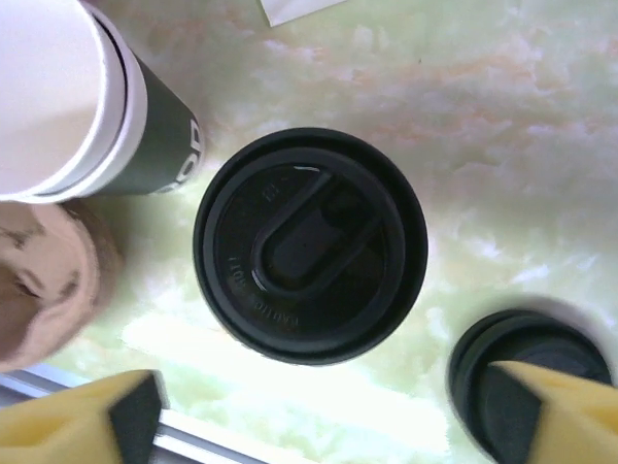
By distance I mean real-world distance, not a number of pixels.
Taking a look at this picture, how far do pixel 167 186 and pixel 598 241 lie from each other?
0.26 meters

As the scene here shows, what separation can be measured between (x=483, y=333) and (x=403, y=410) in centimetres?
7.3

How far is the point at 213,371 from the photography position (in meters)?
0.27

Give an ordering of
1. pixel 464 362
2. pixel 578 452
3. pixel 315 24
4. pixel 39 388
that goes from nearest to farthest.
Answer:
pixel 578 452
pixel 464 362
pixel 315 24
pixel 39 388

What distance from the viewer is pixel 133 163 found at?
0.18 metres

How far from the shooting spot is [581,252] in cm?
24.0

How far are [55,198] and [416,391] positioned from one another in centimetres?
22.5

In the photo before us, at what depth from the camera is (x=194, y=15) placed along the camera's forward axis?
0.27m

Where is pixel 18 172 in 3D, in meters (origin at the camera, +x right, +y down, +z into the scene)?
(-0.134, -0.027, 0.185)

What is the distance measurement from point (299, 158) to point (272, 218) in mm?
23

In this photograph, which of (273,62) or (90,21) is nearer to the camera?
(90,21)

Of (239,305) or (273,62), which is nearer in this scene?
(239,305)

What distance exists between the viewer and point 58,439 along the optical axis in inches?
2.50

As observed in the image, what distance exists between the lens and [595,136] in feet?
0.78

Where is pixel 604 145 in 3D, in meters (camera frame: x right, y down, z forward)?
(0.180, -0.052, 0.237)

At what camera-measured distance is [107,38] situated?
0.15m

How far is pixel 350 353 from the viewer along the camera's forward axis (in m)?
0.14

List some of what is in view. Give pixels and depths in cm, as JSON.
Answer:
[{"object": "lidded cup", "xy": [311, 245], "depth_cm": 13.7}, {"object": "spare lid", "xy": [546, 349], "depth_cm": 21.2}, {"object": "counter", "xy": [530, 134], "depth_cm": 24.3}, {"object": "open cup", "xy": [46, 94], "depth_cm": 20.1}]
